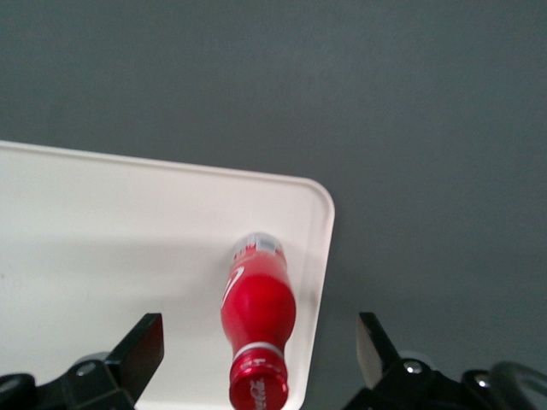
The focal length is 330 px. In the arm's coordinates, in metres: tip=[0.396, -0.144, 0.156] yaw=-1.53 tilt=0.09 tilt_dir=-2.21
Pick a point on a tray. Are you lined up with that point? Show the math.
Tray: at (103, 248)
Spot straight below the gripper: (256, 278)
Offset right in the picture ≈ -0.137 m
Offset up in the picture ≈ -0.007 m (as if seen from straight overhead; perspective puts the point's pixel above the landing spot)
Picture right, in the arm's axes = (cos(yaw), sin(yaw)) = (cos(-1.53), sin(-1.53)) = (0.041, -0.999)
Picture up, in the arm's axes = (-sin(yaw), cos(yaw)) = (0.999, 0.041)
Move = offset right * picture right + offset up * picture up = -0.137 * (0.041, -0.999) + (-0.007) * (0.999, 0.041) = (-0.013, 0.137) m
Goal = tip + move = (0.396, -0.144) + (-0.013, 0.137) = (0.383, -0.007) m
Length of the move = sqrt((-0.013)^2 + 0.137^2) = 0.138 m
Lined up (within 0.02 m)? 0.138 >= 0.02, so no
